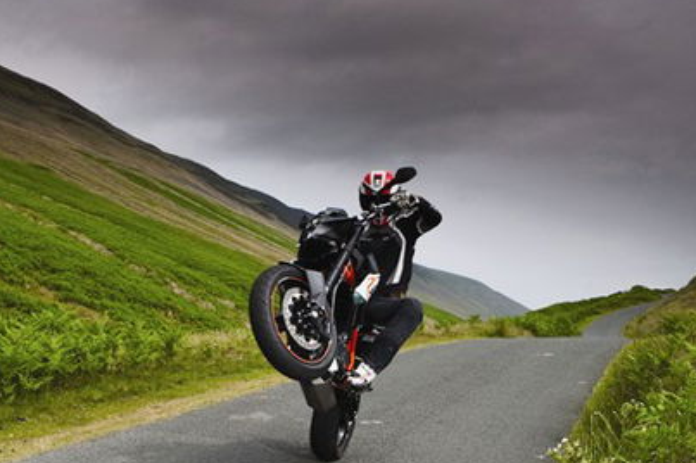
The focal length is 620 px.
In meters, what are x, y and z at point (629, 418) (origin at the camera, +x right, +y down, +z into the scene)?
(3.74, 2.52, 8.79)

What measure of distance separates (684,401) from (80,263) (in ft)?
134

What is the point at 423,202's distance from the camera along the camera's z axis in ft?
25.0

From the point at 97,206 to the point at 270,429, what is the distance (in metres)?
73.7

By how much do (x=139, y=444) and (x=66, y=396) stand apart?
4.10 m

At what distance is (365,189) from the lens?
7.60 meters

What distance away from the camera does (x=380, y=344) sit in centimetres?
717

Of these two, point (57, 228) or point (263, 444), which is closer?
point (263, 444)

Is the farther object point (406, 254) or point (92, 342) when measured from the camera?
point (92, 342)

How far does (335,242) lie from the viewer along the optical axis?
7008 millimetres

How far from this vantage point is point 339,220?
7102 millimetres

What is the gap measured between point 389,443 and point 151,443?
322 cm

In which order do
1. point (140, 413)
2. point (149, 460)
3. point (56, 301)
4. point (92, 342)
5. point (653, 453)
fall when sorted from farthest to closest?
point (56, 301) → point (92, 342) → point (140, 413) → point (149, 460) → point (653, 453)

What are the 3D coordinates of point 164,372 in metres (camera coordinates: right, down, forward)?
(-4.20, 3.23, 13.88)

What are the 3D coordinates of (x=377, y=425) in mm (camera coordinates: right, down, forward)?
(431, 2971, 9581)

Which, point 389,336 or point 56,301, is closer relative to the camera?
point 389,336

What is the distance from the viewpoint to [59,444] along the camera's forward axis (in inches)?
306

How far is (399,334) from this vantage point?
24.0 ft

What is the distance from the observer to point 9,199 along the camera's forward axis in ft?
178

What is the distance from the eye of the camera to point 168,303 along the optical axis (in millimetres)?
42467

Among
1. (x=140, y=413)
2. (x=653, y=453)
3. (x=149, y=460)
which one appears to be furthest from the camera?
(x=140, y=413)

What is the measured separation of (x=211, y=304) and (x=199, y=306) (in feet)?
5.86

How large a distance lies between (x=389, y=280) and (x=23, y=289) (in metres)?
32.3
